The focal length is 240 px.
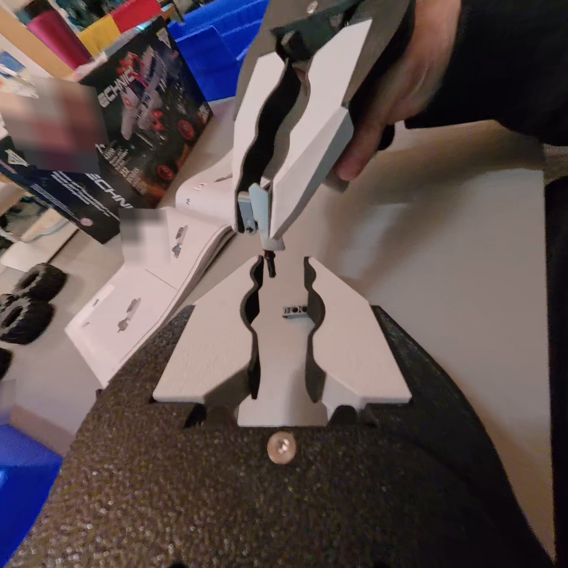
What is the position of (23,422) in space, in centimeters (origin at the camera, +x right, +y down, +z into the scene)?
(-24.5, 13.0, 22.4)

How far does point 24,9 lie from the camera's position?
1.238 feet

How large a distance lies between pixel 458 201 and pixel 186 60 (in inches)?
21.29

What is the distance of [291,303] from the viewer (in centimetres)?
19.6

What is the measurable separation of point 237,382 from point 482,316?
0.157 m

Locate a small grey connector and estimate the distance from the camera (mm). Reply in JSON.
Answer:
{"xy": [294, 310], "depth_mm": 189}

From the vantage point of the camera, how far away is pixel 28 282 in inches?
12.73

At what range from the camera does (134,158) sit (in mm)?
320

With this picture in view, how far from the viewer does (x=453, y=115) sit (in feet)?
0.562

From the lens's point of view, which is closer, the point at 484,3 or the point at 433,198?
the point at 484,3

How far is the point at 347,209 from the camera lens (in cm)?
22.8

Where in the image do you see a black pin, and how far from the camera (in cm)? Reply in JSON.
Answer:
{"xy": [270, 267], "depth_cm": 15.3}

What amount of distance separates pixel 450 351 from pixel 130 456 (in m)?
0.162

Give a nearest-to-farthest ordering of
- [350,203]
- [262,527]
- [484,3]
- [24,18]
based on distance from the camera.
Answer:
[262,527], [484,3], [350,203], [24,18]

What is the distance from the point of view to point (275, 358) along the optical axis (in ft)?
0.580

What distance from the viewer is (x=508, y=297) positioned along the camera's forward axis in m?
0.147

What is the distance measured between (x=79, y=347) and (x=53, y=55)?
421 millimetres

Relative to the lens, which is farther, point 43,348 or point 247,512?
point 43,348

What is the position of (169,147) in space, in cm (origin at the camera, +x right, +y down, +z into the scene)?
(-17.8, -21.3, 37.2)

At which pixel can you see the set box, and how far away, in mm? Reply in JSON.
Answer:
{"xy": [138, 123], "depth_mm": 324}
